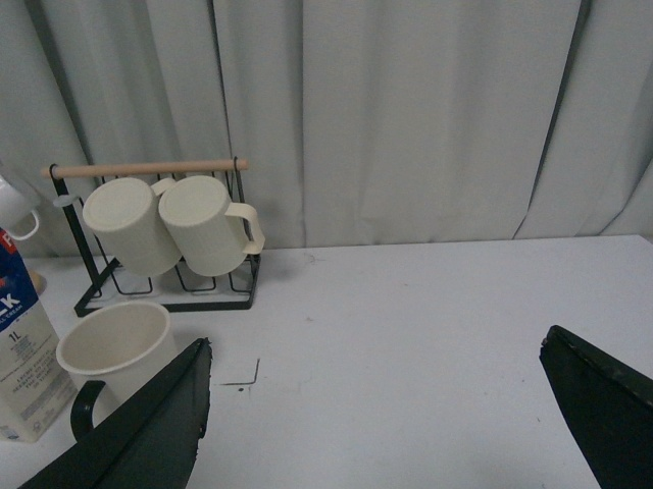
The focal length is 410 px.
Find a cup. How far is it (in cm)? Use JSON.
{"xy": [202, 219], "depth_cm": 41.7}
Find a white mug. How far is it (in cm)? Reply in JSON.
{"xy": [120, 345], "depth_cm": 40.4}
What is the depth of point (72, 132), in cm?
51.9
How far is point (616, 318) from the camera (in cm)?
49.4
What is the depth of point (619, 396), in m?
0.075
